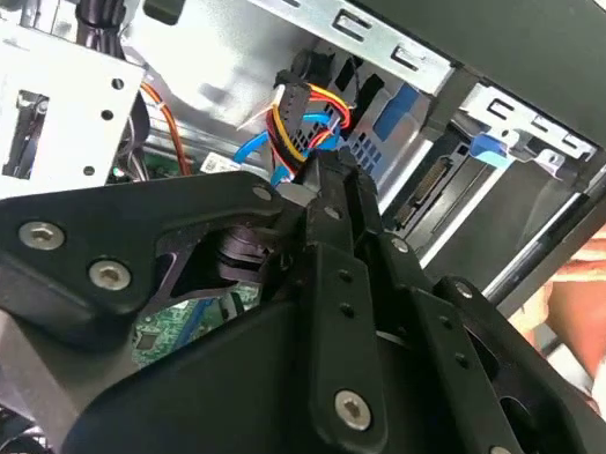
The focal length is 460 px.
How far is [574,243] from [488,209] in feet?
0.17

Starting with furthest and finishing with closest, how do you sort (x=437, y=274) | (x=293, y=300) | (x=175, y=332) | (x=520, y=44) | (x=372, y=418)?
(x=175, y=332) → (x=437, y=274) → (x=520, y=44) → (x=293, y=300) → (x=372, y=418)

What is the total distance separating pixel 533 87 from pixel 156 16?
0.12 meters

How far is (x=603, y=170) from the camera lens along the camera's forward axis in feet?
0.67

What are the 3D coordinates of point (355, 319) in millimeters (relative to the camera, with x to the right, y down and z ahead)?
(9, 16, 80)

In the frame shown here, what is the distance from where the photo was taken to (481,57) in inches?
5.57

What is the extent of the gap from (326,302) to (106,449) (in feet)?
0.13

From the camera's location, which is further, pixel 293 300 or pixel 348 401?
pixel 293 300

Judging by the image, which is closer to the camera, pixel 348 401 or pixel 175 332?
pixel 348 401

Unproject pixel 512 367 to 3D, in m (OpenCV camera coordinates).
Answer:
(0.046, 0.031, 0.100)

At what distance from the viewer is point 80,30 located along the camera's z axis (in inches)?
5.39

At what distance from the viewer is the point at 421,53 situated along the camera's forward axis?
0.14 metres

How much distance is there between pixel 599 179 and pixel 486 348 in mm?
148

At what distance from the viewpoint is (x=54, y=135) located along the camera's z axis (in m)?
0.13

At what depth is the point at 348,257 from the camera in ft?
0.32

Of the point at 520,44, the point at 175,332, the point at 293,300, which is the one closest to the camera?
the point at 293,300

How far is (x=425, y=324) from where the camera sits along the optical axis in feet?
0.29

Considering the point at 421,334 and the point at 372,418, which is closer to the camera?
the point at 372,418

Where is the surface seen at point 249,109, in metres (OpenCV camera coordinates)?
(-0.037, -0.082, 0.318)

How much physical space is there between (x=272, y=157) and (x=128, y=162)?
0.11 m

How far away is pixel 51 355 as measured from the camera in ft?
0.21

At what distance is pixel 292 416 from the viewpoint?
65mm

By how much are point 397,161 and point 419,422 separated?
0.475 ft
